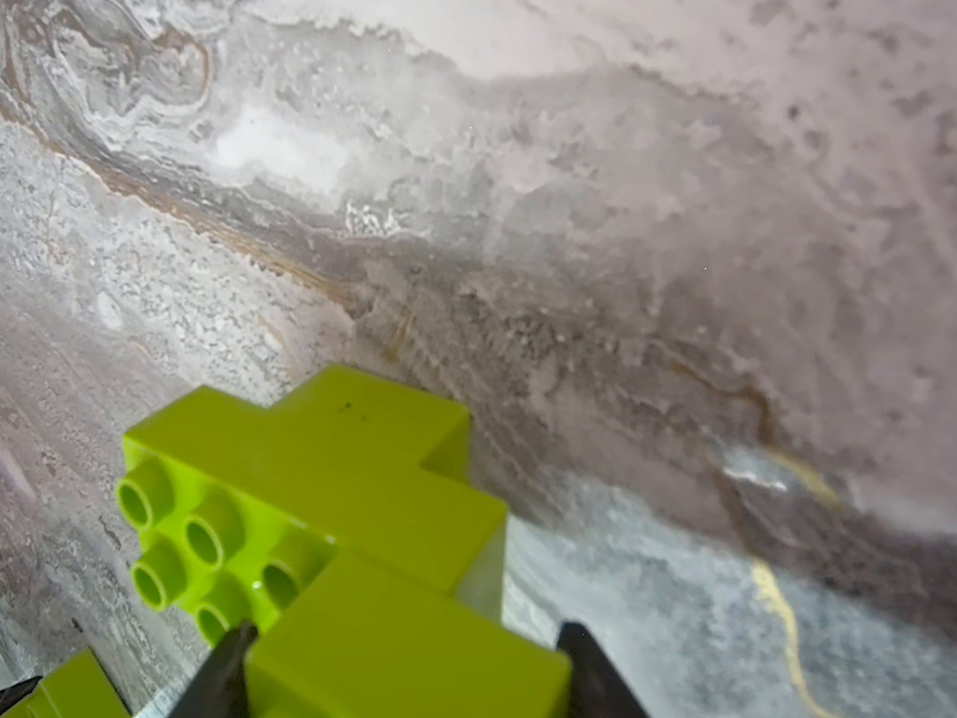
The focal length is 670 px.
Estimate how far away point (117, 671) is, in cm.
25.5
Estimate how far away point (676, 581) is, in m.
0.11
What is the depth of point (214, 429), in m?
0.12
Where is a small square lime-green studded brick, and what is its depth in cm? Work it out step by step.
Pixel: (384, 666)
Opposite edges: (247, 683), (565, 716)
Size in pixels = √((565 − 247)² + (716 − 683)²) = 320 px
Real size ≈ 3.6 cm
Depth = focal length × real size / size in pixels = 670 × 3.6 / 320 = 7.5 cm
